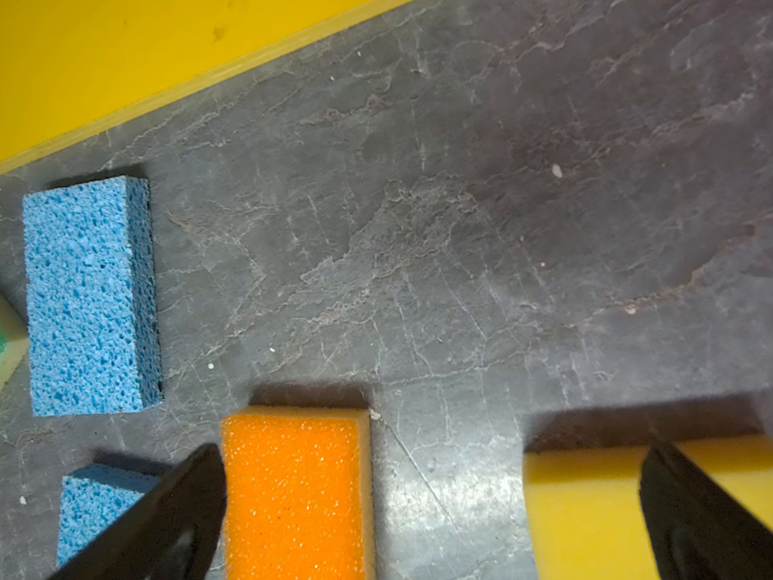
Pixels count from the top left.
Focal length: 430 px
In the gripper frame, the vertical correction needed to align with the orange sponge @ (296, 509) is 0.107 m down.
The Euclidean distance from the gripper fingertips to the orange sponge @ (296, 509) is 0.135 m.
